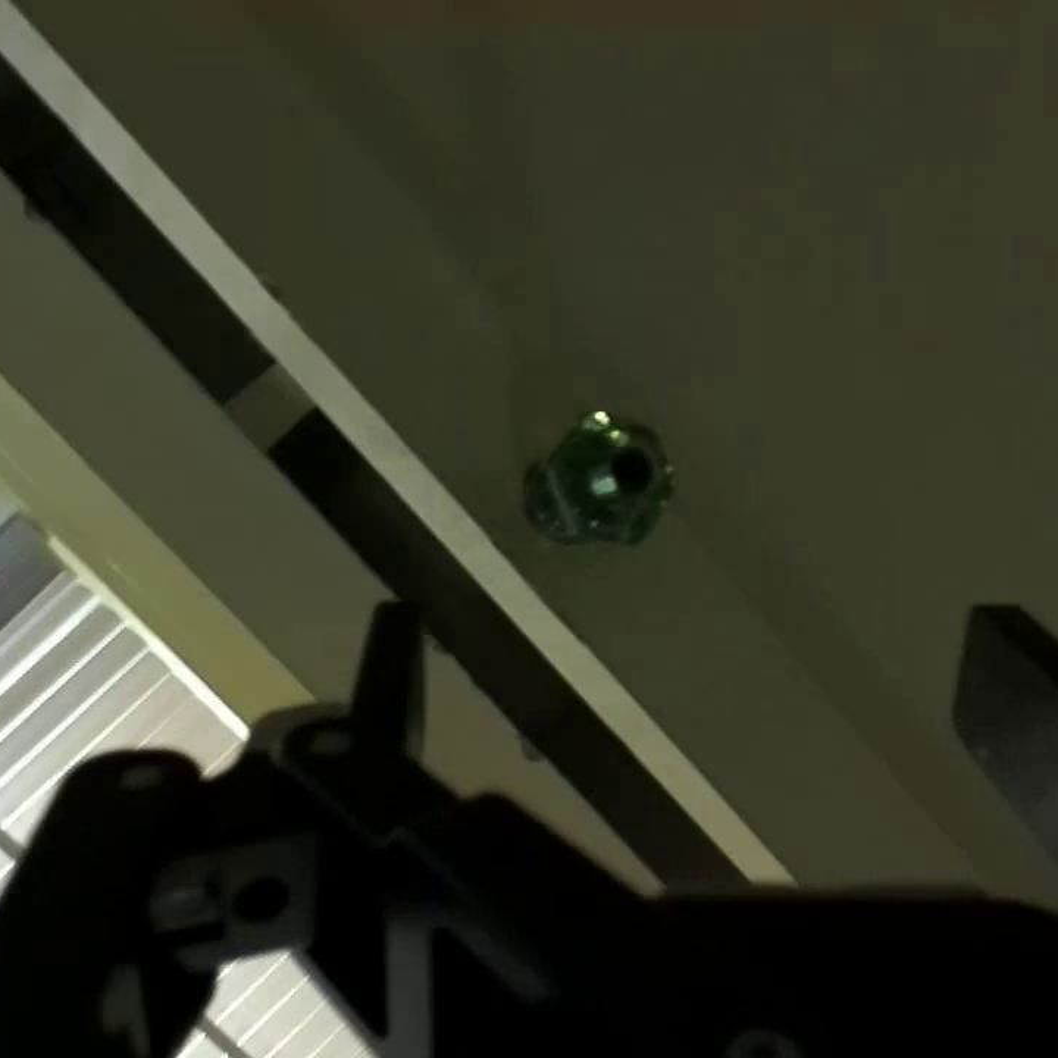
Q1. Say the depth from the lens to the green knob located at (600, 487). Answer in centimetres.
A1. The green knob located at (600, 487) sits about 20.7 centimetres away.

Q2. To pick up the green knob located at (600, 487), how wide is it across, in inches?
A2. Close to 1.2 inches.

